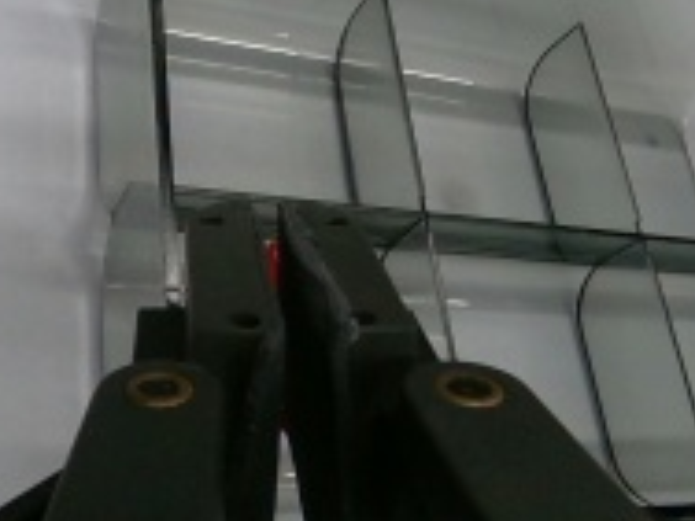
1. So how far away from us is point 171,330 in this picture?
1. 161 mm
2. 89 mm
2. 89 mm
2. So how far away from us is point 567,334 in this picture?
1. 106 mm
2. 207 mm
2. 207 mm
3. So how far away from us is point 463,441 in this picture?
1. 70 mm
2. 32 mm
1. 70 mm
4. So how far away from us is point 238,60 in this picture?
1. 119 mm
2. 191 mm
2. 191 mm
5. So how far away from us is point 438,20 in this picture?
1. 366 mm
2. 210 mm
2. 210 mm
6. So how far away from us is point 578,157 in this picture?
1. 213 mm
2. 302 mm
1. 213 mm
